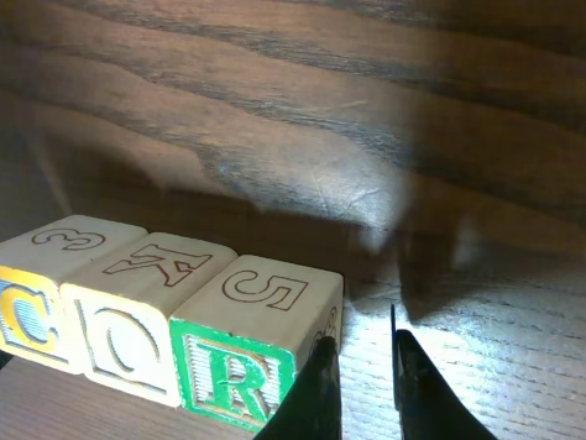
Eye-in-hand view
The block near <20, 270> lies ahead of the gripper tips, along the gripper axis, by 9mm.
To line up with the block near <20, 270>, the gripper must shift left.
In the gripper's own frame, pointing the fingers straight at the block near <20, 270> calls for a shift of 79mm left and 21mm up.
